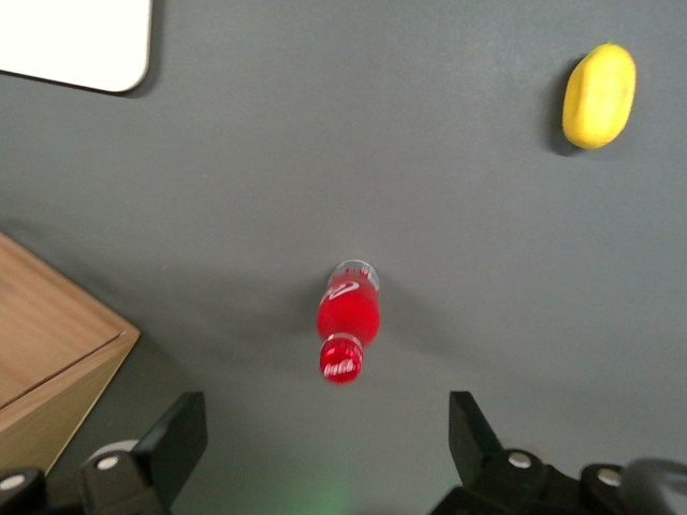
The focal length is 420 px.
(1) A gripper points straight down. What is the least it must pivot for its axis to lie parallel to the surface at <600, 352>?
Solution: 90 deg.
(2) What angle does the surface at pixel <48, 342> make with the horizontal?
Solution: 90 deg.
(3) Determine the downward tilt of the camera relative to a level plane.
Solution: 76 deg.
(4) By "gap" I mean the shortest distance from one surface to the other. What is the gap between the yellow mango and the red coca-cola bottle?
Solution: 213 mm.
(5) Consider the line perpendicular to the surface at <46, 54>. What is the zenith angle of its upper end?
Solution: 1 deg.
